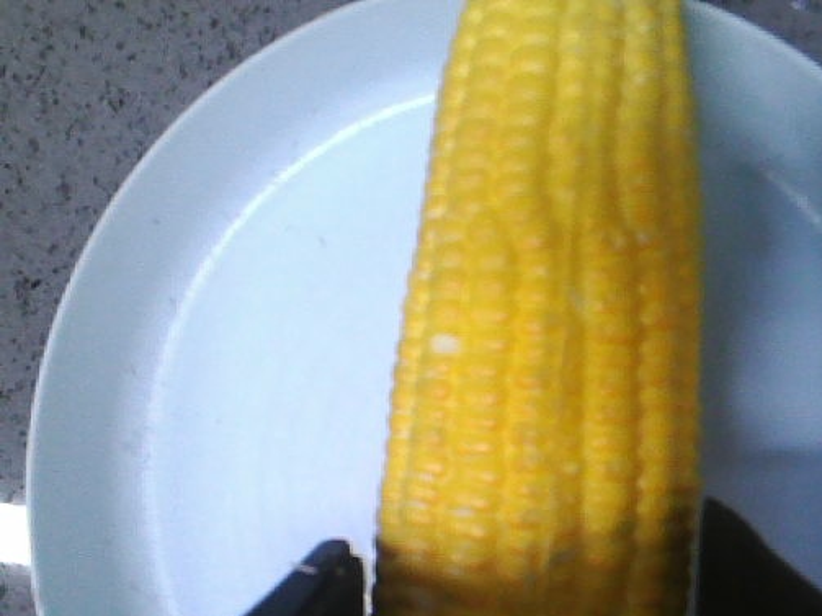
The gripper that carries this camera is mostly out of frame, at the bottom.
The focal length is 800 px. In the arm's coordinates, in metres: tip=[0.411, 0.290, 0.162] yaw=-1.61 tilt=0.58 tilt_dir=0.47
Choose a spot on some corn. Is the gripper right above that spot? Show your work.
Corn: at (540, 491)
Spot straight below the gripper: (538, 593)
Error right in the picture ≈ 0.006 m
Error up in the picture ≈ 0.014 m
Picture right, in the arm's axes = (cos(yaw), sin(yaw)) = (cos(-1.61), sin(-1.61)) = (-0.039, -0.999)
Picture up, in the arm's axes = (-sin(yaw), cos(yaw)) = (0.999, -0.039)
Move = error right * picture right + error up * picture up = 0.006 * (-0.039, -0.999) + 0.014 * (0.999, -0.039) = (0.014, -0.007) m
New position = tip + move = (0.411, 0.290) + (0.014, -0.007) = (0.425, 0.283) m
Distance to move = sqrt(0.014^2 + (-0.007)^2) = 0.016 m
Lined up (within 0.02 m)? 0.016 < 0.02, so yes
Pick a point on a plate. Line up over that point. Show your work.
Plate: at (208, 409)
Spot straight below the gripper: (538, 593)
Error right in the picture ≈ -0.083 m
Error up in the picture ≈ 0.033 m
Picture right, in the arm's axes = (cos(yaw), sin(yaw)) = (cos(-1.61), sin(-1.61)) = (-0.039, -0.999)
Picture up, in the arm's axes = (-sin(yaw), cos(yaw)) = (0.999, -0.039)
Move = error right * picture right + error up * picture up = -0.083 * (-0.039, -0.999) + 0.033 * (0.999, -0.039) = (0.036, 0.082) m
New position = tip + move = (0.411, 0.290) + (0.036, 0.082) = (0.447, 0.372) m
Distance to move = sqrt(0.036^2 + 0.082^2) = 0.090 m
Lined up already (within 0.02 m)? 0.090 >= 0.02, so no
